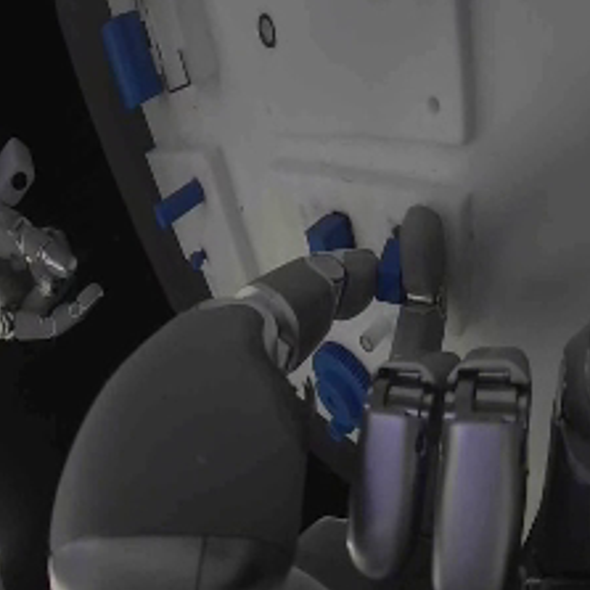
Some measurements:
Which one is more in the foreground, the point at (189, 75) or the point at (332, 99)?
=> point at (332, 99)
Verify: the point at (421, 295) has smaller depth from the camera than the point at (271, 96). Reply YES or NO.
=> YES.
Tell me how far it is between the point at (408, 64) and the point at (421, 295). Answer in centimeters.
=> 6.3
Find the real distance, not the image one, between the point at (271, 96) and the point at (133, 83). Answer in centimeters.
=> 16.0
Depth reading at the point at (408, 64)? Answer in centimeters.
=> 10.2
how far the point at (189, 75) from the point at (583, 268)
Answer in centimeters.
=> 20.7
Estimate how far from the lens the point at (583, 268) is. Answer in centimeters.
=> 9.1
Tell me how far into the scene the point at (133, 83) sits, measured from the camera. Answer in centimeters.
=> 25.6
